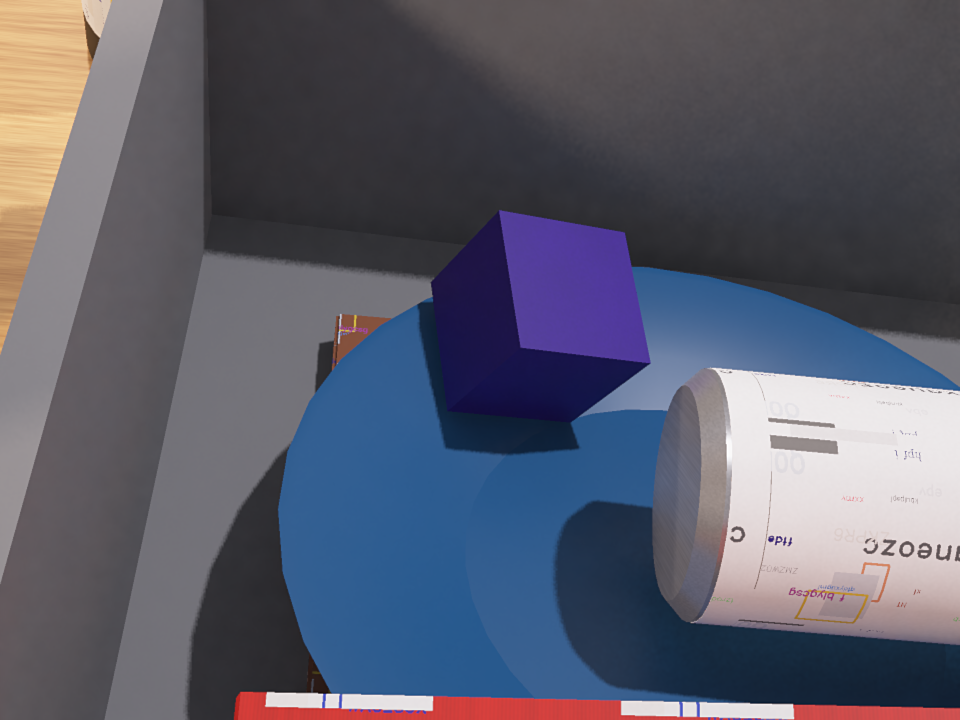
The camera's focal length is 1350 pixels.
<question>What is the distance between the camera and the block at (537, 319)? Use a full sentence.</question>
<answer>Measured from the camera, the block at (537, 319) is 30.6 centimeters away.</answer>
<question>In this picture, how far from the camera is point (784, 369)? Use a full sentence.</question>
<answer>Point (784, 369) is at a depth of 36.4 centimeters.</answer>
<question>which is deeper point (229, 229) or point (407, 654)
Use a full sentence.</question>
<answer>Measured from the camera, the farther of point (229, 229) and point (407, 654) is point (229, 229).</answer>
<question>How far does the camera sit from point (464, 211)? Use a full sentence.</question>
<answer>In camera coordinates, point (464, 211) has a depth of 39.1 centimeters.</answer>
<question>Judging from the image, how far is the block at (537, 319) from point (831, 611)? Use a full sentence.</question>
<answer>A string stretched from the block at (537, 319) to point (831, 611) would measure 9.0 centimeters.</answer>
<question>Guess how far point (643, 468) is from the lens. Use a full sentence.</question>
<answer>The camera sees point (643, 468) at a depth of 33.6 centimeters.</answer>
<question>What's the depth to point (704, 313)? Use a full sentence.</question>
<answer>Point (704, 313) sits 37.1 centimeters from the camera.</answer>
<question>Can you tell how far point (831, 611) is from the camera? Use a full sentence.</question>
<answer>The distance from the camera to point (831, 611) is 26.7 centimeters.</answer>
